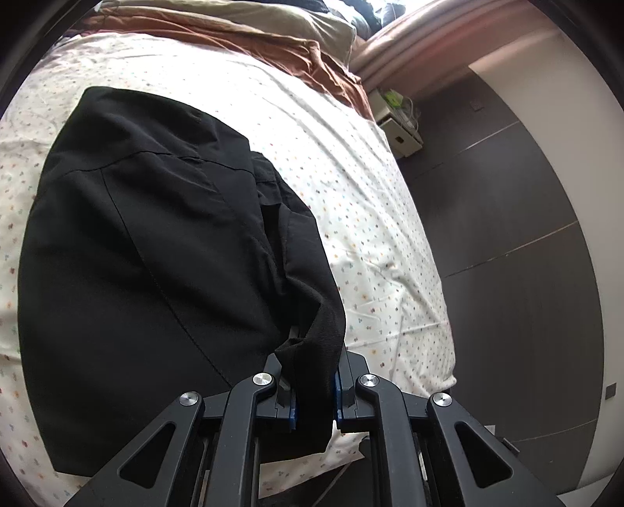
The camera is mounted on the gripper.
range to the surface at (503,329): 97.5 cm
the surface at (163,183) camera range: 14.7 cm
3D distance between the surface at (483,357) and the small white cabinet at pixel (397,124): 145.0 cm
